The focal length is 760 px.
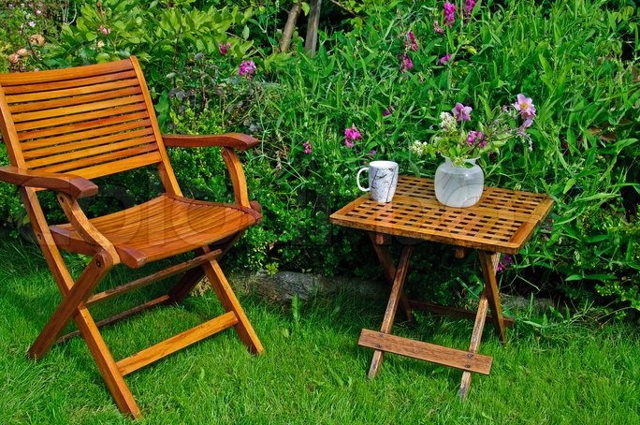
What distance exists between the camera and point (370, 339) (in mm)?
3012

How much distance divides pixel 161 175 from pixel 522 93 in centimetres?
168

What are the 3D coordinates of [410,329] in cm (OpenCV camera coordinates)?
(41, 53, 348)

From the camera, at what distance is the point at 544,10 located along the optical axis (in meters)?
5.01

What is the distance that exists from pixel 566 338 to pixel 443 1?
186cm

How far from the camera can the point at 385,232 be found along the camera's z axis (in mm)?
2826

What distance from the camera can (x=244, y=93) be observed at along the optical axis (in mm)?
3805

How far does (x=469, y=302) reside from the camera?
3533 millimetres

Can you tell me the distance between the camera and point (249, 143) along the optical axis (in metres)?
3.15

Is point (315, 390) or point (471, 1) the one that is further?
point (471, 1)

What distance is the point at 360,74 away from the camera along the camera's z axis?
390 cm

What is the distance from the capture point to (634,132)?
340 centimetres

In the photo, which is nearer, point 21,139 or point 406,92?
point 21,139

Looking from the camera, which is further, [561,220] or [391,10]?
[391,10]

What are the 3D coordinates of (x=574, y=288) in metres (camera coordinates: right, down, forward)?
(1.14, 0.34, 3.43)

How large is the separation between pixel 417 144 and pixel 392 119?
455 millimetres

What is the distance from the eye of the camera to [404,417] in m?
2.81

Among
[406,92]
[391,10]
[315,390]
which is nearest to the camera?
[315,390]

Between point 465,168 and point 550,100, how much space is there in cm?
60

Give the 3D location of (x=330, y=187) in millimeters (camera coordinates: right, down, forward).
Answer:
(49, -113, 3475)

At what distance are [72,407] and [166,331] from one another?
0.66 m

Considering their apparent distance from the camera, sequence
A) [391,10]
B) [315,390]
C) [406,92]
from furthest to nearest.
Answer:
[391,10] → [406,92] → [315,390]

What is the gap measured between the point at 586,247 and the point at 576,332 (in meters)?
0.37
